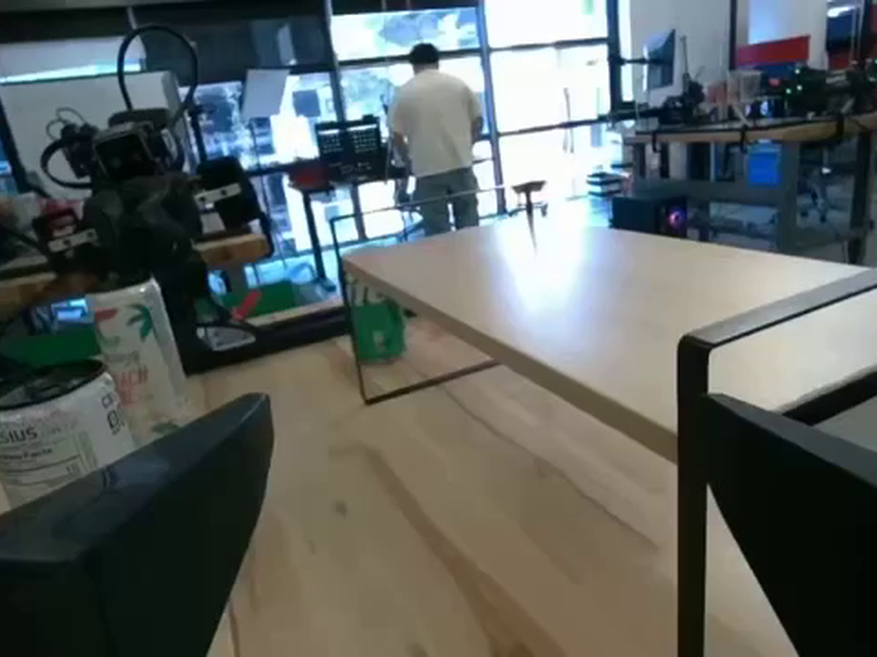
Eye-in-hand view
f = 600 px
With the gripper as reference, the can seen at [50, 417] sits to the left.
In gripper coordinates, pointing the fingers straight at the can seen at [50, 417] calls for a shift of 18cm left and 7cm down.
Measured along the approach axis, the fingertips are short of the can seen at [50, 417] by 13cm.
